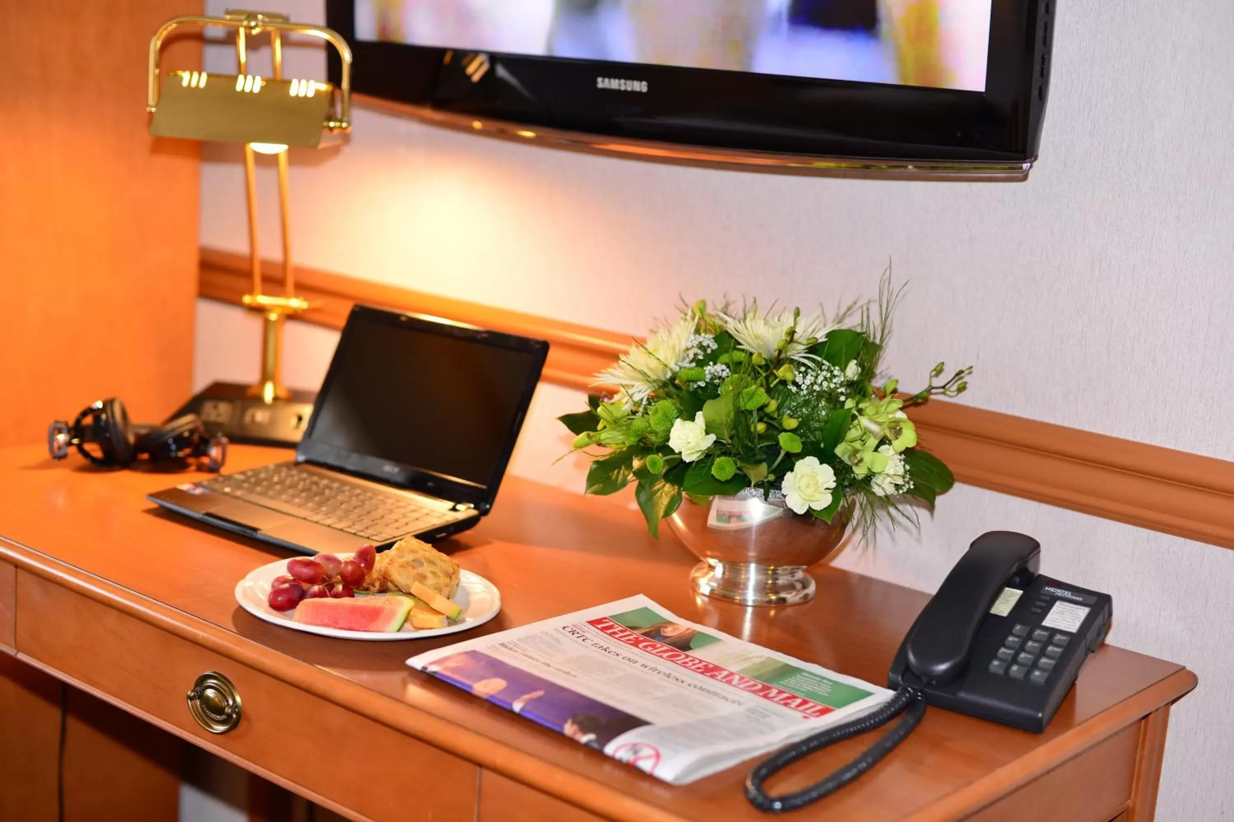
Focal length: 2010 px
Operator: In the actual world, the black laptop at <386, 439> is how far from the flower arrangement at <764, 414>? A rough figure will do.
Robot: Approximately 0.4m.
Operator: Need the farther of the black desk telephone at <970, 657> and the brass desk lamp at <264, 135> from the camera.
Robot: My answer is the brass desk lamp.
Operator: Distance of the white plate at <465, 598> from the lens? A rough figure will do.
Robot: Depth: 1.5m.
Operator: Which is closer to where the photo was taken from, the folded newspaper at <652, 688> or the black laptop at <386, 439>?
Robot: The folded newspaper is closer to the camera.
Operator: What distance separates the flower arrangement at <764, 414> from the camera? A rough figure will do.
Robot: Somewhere near 1.5m.
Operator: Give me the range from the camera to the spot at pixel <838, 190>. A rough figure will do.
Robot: That's 1.7m.
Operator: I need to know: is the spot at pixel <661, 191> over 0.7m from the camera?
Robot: Yep
